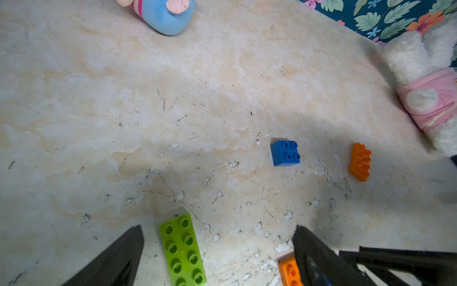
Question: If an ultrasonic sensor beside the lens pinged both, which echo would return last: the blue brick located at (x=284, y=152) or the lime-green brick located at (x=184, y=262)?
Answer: the blue brick

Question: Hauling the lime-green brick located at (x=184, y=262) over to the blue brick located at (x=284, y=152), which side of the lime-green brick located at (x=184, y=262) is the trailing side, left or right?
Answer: left

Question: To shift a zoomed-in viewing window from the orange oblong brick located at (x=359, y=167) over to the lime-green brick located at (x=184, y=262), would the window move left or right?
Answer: left

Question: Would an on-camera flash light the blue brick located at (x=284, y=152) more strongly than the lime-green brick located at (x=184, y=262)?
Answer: no

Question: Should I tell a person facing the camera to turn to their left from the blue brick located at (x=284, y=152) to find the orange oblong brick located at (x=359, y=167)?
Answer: yes

